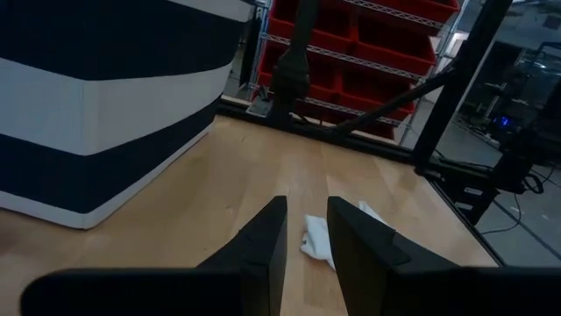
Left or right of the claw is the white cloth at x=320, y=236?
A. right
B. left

A

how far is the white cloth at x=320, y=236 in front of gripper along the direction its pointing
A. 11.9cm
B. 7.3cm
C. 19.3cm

C

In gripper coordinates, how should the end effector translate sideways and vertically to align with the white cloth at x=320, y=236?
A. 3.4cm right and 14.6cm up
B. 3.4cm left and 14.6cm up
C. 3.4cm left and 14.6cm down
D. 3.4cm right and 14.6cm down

D

